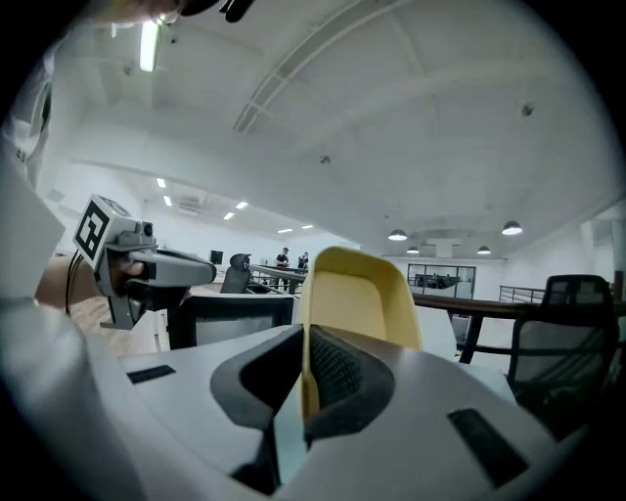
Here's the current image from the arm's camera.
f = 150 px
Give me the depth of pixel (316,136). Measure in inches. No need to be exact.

93 inches

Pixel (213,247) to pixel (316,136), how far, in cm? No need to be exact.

572 centimetres

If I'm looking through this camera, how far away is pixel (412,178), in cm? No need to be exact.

300 centimetres

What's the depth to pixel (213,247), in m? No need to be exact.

5.64 metres

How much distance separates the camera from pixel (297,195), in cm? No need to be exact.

313 centimetres

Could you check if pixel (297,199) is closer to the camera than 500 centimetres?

yes

